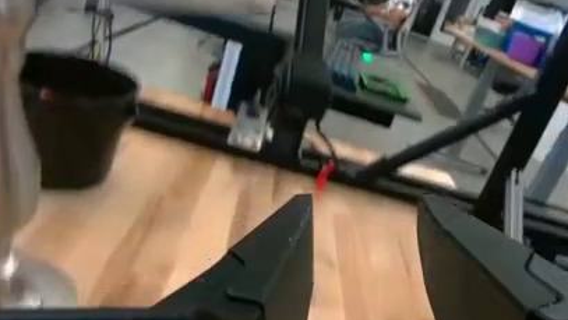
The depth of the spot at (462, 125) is 0.706m.
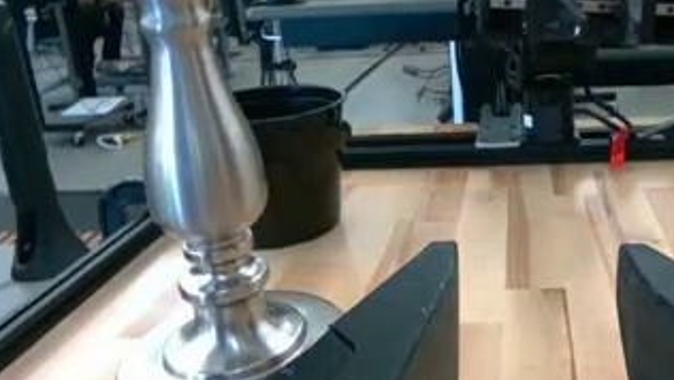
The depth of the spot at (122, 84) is 4.991m.
